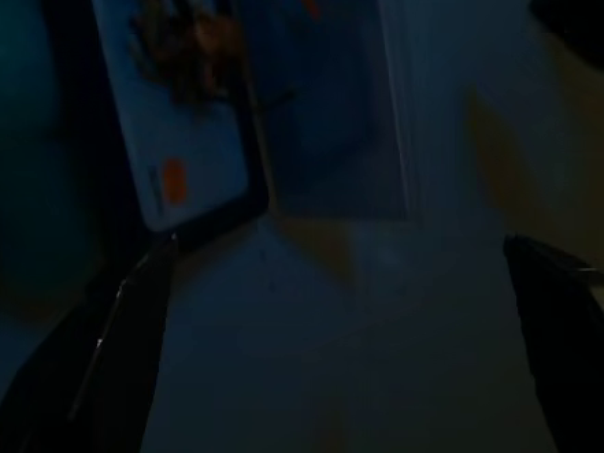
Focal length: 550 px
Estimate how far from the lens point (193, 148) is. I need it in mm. 154 mm
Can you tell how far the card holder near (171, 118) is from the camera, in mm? 145 mm
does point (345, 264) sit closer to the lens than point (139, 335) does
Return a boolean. false
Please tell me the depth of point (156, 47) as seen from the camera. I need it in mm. 134 mm
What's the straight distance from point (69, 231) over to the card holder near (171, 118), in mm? 39 mm
